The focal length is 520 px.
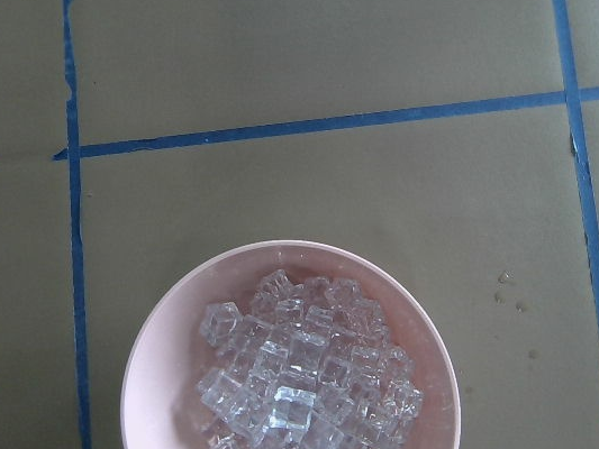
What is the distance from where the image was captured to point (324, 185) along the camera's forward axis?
414 millimetres

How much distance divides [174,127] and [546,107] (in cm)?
29.8

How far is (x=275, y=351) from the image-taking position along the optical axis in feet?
1.177

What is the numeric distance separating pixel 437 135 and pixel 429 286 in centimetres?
11.9

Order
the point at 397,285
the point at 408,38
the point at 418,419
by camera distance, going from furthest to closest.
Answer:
the point at 408,38 > the point at 418,419 > the point at 397,285

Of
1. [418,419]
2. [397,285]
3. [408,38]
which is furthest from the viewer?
[408,38]

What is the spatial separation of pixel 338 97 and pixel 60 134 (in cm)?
23.7

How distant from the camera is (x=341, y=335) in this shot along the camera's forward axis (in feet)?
1.199

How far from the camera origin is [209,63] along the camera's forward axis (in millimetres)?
430

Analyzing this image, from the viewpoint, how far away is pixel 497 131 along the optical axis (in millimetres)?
402

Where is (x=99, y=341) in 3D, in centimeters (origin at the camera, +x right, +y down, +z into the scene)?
(-16.2, 9.5, 42.7)

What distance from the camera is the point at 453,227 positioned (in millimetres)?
401

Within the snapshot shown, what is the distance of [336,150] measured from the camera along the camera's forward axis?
0.415 metres

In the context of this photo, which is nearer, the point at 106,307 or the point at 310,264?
the point at 310,264

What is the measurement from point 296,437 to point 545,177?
0.870 ft

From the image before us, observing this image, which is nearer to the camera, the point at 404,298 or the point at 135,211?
the point at 404,298

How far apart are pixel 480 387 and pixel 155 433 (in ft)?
0.772

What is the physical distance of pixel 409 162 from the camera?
1.338 ft

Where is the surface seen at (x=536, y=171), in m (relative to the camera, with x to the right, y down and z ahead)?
(0.183, -0.041, 0.397)

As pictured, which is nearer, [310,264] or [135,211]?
[310,264]

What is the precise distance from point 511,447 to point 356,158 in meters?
0.246

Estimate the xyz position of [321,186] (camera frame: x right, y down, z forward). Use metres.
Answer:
(0.018, -0.030, 0.414)

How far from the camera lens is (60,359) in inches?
16.92
